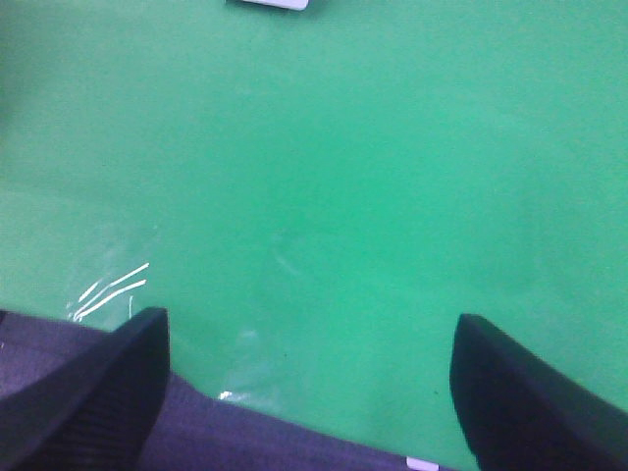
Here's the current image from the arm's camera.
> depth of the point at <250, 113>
0.425 m
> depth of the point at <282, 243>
0.380 m
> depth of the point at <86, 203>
0.394 m
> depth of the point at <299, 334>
0.354 m
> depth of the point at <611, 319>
0.355 m
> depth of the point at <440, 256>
0.375 m
